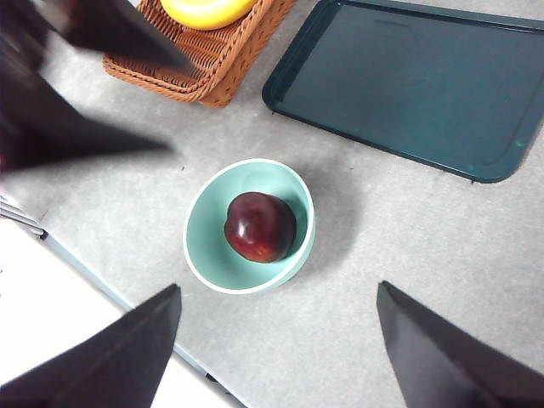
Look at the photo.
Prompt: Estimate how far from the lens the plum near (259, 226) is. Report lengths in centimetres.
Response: ~31.4 centimeters

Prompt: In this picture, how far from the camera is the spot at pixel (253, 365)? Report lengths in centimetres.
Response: ~33.0 centimeters

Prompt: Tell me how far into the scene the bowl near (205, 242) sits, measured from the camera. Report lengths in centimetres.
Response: ~35.2 centimeters

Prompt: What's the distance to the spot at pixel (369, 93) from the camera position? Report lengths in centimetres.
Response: ~38.8 centimeters

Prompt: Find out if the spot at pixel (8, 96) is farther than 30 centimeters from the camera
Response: no

